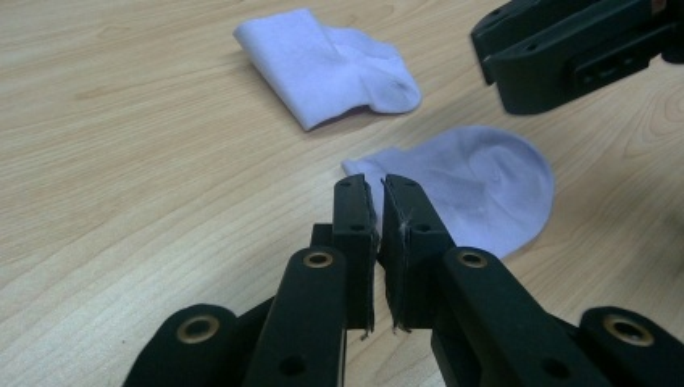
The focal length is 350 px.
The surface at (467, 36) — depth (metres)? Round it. I'd estimate 0.30m.
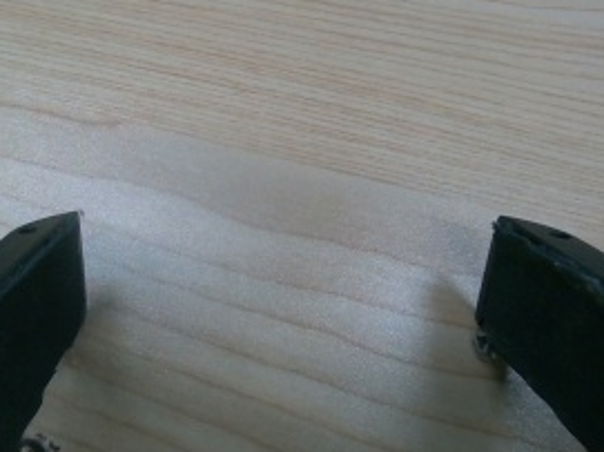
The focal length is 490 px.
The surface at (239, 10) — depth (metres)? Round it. I'd estimate 0.14m.
